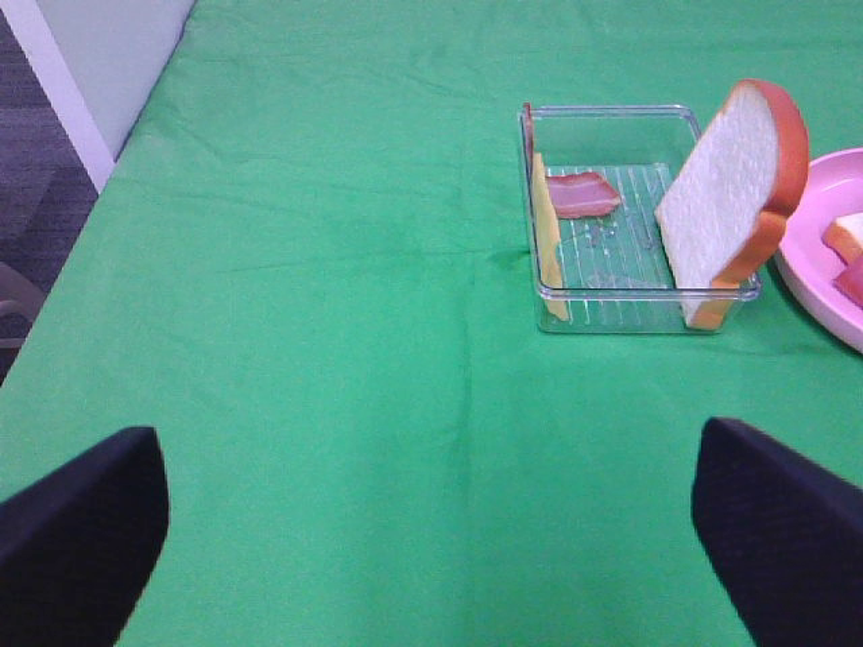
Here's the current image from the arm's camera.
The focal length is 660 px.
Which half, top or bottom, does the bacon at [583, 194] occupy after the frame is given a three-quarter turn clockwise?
top

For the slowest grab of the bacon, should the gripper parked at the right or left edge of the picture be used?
left

